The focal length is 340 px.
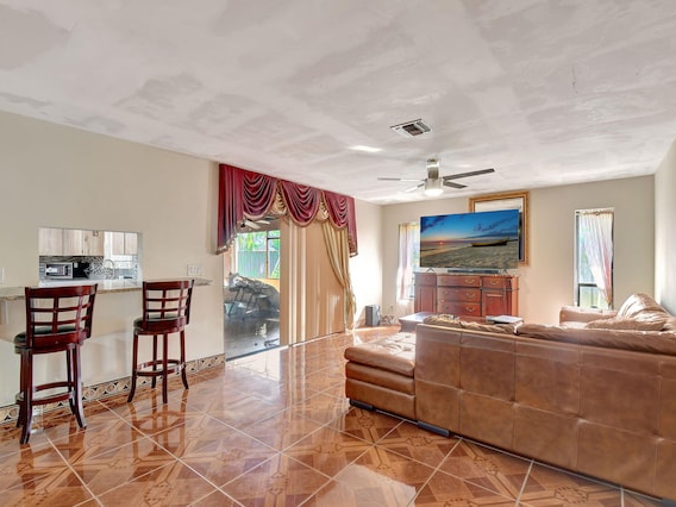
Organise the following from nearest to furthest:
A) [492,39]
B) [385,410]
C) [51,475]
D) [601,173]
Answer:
[492,39]
[51,475]
[385,410]
[601,173]

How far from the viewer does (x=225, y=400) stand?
10.8ft

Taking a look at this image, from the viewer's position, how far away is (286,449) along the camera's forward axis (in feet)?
8.03

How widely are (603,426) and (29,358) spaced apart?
3.86 meters

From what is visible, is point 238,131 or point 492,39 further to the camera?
point 238,131

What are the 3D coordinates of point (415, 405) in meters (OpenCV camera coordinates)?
(0.62, 1.20, 2.69)

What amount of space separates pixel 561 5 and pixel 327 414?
3.13 m

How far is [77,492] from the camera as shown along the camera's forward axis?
80.5 inches

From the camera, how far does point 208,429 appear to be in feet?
9.03

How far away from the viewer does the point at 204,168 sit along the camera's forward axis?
4226mm

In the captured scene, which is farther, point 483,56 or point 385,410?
point 385,410

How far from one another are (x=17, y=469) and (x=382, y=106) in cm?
353

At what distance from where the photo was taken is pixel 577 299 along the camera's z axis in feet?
17.2

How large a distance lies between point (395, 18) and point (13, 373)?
3.93 m

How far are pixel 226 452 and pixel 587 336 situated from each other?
249 cm

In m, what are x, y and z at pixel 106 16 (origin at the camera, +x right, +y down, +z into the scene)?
(-1.14, -1.18, 1.74)

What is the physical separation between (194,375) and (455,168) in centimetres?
411

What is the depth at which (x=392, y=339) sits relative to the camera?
3521 mm

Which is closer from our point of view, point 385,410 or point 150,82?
point 150,82

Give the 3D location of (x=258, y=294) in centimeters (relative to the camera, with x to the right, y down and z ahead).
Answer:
(-168, 88, 739)

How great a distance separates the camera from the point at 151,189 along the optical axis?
3778mm

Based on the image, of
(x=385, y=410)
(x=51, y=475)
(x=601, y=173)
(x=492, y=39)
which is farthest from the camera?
(x=601, y=173)

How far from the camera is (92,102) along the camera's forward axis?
2721 mm
